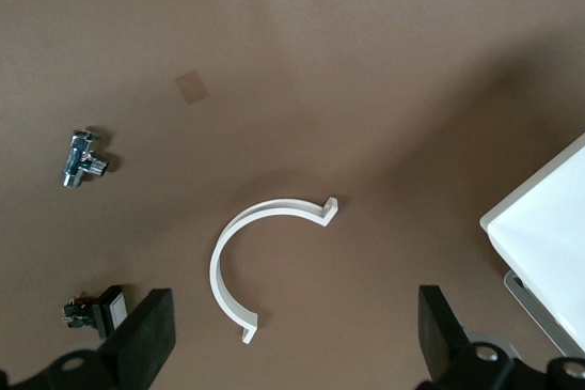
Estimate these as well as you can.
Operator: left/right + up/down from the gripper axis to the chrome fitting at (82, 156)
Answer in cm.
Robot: Left: 22.9 cm; up: 2.3 cm.
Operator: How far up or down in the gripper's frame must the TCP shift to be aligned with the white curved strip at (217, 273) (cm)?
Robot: Down: 11.2 cm.
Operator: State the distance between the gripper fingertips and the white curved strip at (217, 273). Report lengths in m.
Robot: 0.324 m.
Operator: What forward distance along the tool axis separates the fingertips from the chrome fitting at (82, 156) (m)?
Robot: 0.243 m.
